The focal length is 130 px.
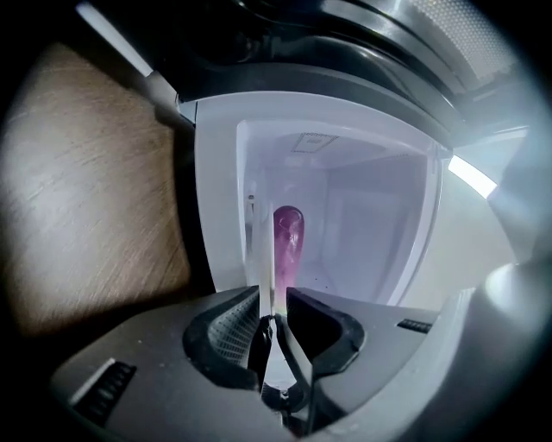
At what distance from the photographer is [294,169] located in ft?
1.014

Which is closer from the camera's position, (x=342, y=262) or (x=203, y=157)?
(x=203, y=157)

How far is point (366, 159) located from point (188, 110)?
0.208 meters

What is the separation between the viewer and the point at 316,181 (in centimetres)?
32.1

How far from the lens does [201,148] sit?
0.226ft

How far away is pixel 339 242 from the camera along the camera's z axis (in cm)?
28.3

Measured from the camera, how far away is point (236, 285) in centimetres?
9.9

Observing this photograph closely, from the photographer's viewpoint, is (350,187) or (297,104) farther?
(350,187)

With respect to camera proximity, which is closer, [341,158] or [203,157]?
[203,157]

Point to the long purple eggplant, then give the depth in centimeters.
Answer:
(287, 242), 13.8 centimeters

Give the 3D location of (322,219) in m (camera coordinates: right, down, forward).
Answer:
(0.126, 0.000, 0.348)

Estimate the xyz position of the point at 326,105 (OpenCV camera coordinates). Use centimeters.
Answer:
(3.0, -6.9, 6.0)

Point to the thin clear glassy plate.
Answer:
[266, 258]

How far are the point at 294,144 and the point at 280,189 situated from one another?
13.3cm

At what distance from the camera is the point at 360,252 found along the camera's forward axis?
0.202 metres

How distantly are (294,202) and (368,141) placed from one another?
0.252 meters

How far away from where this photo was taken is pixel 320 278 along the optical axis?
304 millimetres

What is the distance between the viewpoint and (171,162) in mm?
74

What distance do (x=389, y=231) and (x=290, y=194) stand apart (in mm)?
235
